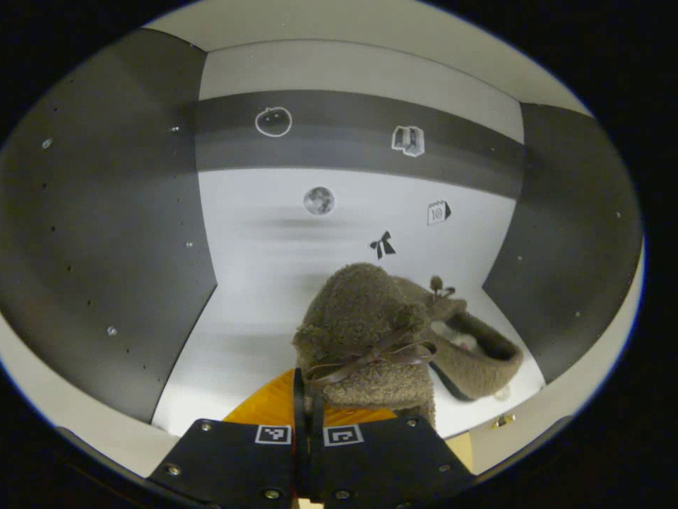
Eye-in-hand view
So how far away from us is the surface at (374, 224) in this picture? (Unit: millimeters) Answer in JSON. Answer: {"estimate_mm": 322}
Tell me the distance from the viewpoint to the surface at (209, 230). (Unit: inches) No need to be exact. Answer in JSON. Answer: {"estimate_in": 12}
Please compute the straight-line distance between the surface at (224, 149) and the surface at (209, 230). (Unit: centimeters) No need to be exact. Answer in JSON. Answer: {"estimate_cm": 14}
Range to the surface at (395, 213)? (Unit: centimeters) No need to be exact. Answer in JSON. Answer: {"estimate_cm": 32}
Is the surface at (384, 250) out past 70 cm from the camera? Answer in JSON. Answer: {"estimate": false}
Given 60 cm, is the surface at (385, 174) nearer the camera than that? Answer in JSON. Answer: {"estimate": true}
